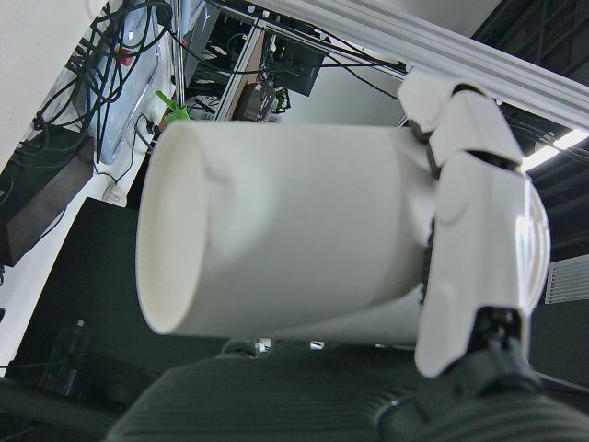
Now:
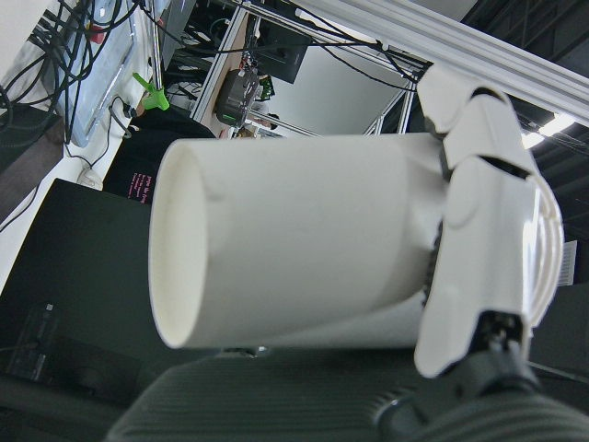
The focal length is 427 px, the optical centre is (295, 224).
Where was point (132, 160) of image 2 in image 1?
hidden
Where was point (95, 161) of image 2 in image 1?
[119, 177]
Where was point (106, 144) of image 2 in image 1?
[130, 160]
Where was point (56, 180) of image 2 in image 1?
[87, 198]
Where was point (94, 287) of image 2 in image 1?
[123, 304]
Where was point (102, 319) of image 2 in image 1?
[131, 336]
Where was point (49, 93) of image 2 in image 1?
[79, 114]
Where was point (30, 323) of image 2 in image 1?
[62, 339]
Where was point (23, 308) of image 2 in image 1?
[55, 324]
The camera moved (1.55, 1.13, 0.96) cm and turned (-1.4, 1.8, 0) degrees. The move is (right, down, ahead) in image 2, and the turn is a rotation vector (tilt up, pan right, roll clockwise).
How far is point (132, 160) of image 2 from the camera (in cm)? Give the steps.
In image 1: hidden, so can't triangulate
Depth ≈ 129.5 cm
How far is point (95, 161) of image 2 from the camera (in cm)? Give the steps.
In image 1: (119, 177)
Lens distortion: small
With the camera's turn undone = (119, 177) rotated by (1.4, -1.8, 0) degrees = (103, 166)
Parallax in x = 103 − 95 = 8 px, too small to triangulate
Depth ≈ 102.9 cm
